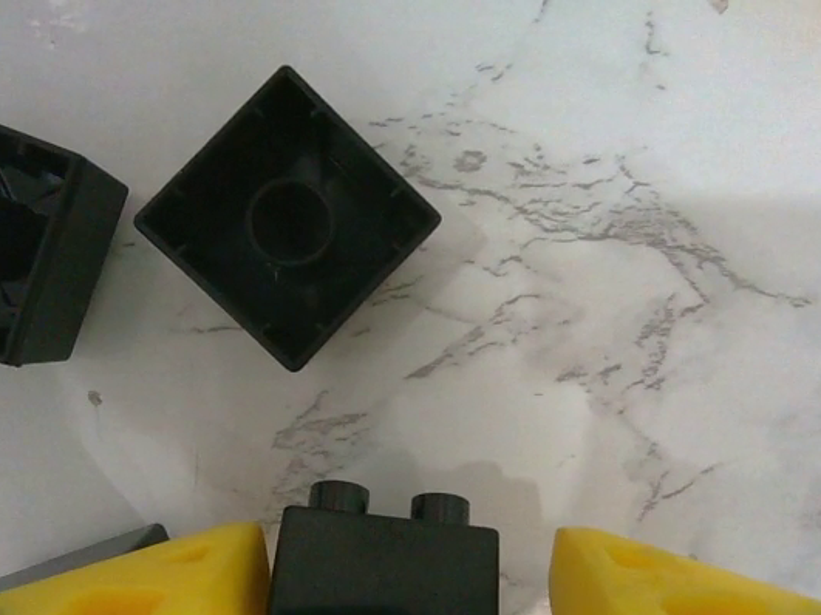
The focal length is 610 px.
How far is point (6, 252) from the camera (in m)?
0.085
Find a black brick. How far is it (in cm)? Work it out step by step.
Position in the image: (384, 595)
Edge pixels: (273, 567), (498, 588)
Size in pixels = √((498 - 273)² + (588 - 567)²) = 226 px
True size ≈ 3.0 cm
Depth = focal length · true size / size in pixels = 610 · 3.0 / 226 = 8.1 cm
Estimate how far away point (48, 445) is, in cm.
10.8
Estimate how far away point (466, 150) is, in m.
0.112
